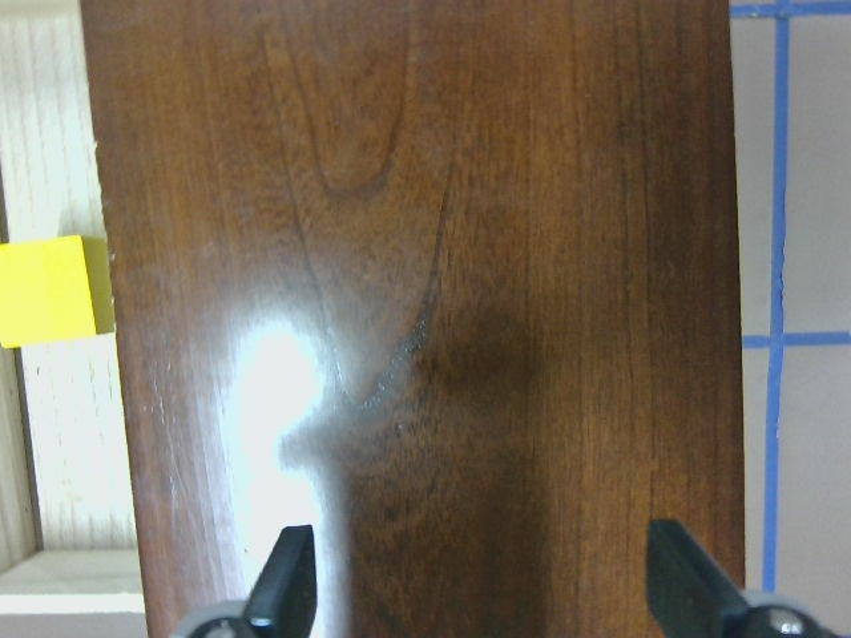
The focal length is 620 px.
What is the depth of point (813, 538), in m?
0.47
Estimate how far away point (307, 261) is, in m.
0.25
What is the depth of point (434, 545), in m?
0.26
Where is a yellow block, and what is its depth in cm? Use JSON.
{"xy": [55, 279], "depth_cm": 29.7}
